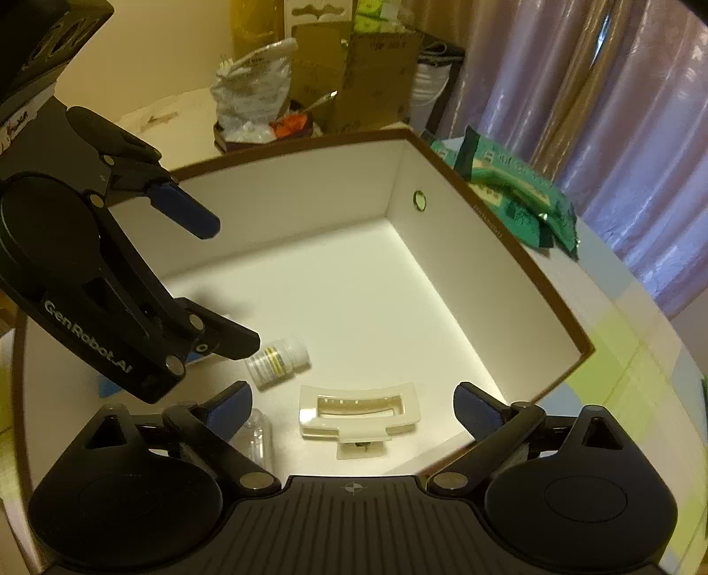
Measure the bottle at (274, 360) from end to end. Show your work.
Real span ≈ 4.6 cm
Endpoints: (250, 373), (304, 346)
Span in the image = sqrt((304 - 250)^2 + (373 - 346)^2) = 60 px
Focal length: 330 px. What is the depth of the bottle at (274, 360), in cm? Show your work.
Depth = focal length * real span / span in the image = 330 * 4.6 / 60 = 25.3 cm
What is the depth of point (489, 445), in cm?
6.9
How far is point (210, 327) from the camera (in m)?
0.125
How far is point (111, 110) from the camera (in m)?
0.980
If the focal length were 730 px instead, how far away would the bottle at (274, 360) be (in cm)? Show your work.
Depth = focal length * real span / span in the image = 730 * 4.6 / 60 = 56.0 cm
